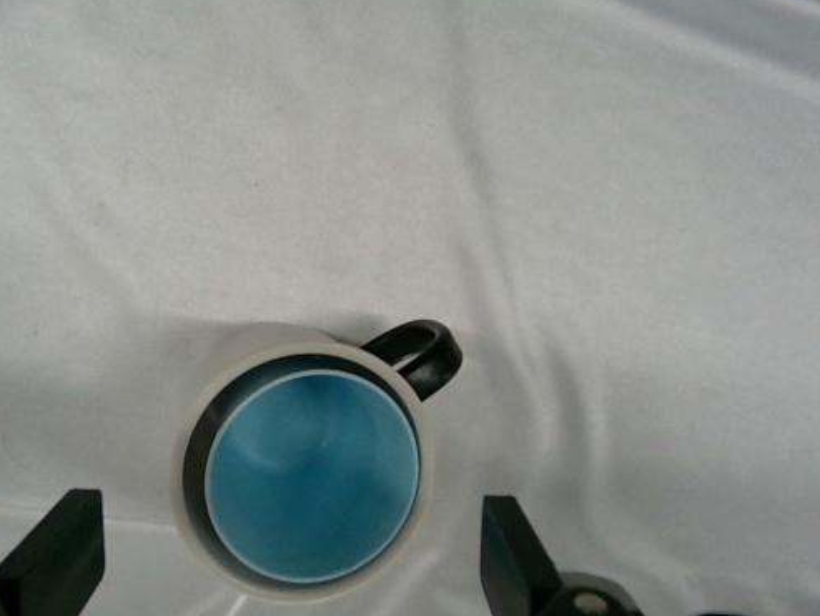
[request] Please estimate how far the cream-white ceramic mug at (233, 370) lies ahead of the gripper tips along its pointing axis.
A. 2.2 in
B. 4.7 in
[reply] A.
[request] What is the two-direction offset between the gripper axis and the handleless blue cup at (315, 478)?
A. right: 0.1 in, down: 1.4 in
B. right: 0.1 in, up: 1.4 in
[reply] A.
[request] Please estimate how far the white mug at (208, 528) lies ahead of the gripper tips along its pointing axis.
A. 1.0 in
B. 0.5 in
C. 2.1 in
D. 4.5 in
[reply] C.
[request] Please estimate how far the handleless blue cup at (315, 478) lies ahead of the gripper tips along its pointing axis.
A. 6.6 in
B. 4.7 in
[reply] B.
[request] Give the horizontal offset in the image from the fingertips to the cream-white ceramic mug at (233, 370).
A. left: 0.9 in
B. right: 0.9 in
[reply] A.
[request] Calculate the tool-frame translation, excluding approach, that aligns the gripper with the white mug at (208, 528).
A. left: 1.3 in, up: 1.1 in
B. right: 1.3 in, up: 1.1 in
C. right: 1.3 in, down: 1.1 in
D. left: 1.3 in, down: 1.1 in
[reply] D.
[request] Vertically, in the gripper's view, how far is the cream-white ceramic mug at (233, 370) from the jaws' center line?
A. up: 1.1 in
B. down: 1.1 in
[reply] A.
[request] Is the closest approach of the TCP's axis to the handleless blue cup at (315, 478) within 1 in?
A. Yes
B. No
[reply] B.
